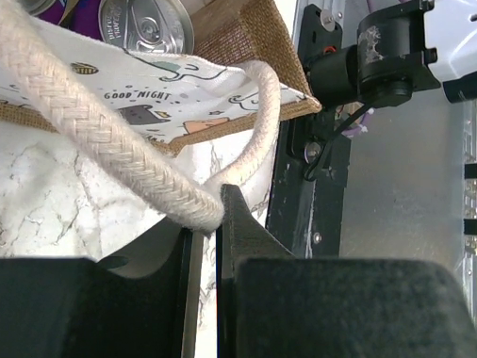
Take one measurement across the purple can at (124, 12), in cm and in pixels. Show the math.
Actual span ~ 5.9 cm
Edges: (76, 8), (189, 19)
Span in pixels = sqrt((189 - 76)**2 + (19 - 8)**2) = 114 px
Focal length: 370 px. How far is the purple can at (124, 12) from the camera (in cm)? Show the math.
Depth = focal length * actual span / span in pixels = 370 * 5.9 / 114 = 19.1 cm
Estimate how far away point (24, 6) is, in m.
0.15
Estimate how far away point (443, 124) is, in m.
0.69
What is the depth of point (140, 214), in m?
0.30
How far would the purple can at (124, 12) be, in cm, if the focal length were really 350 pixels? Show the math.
Depth = focal length * actual span / span in pixels = 350 * 5.9 / 114 = 18.1 cm
